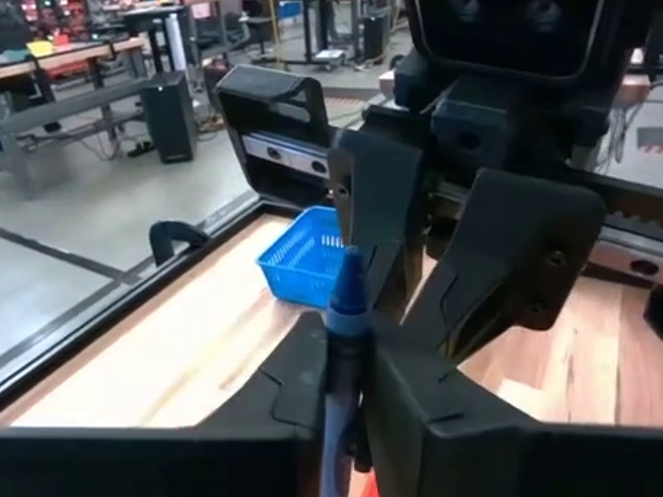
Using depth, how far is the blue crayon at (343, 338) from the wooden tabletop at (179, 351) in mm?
445
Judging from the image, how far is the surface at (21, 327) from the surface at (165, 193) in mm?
1365
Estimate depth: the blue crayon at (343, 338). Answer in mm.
89
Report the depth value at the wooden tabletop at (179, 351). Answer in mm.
491
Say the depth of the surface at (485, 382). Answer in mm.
441
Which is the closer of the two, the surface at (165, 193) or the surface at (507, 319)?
surface at (507, 319)
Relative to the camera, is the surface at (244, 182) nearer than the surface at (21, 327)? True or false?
false
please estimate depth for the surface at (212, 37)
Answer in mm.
4961
